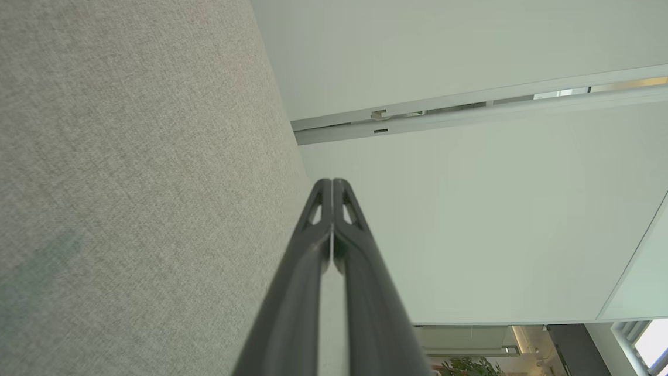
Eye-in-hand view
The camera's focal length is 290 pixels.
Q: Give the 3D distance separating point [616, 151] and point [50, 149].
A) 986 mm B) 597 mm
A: A) 986 mm
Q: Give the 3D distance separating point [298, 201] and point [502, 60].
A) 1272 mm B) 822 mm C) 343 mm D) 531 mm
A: D) 531 mm
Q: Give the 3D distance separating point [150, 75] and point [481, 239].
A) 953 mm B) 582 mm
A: A) 953 mm
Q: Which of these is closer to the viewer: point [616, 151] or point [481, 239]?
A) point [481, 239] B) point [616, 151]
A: B) point [616, 151]
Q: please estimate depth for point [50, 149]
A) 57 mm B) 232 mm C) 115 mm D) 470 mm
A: C) 115 mm
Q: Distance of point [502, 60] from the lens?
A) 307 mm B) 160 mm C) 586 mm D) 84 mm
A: C) 586 mm
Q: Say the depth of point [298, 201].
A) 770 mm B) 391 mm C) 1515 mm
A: B) 391 mm
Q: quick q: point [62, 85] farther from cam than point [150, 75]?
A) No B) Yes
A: A) No
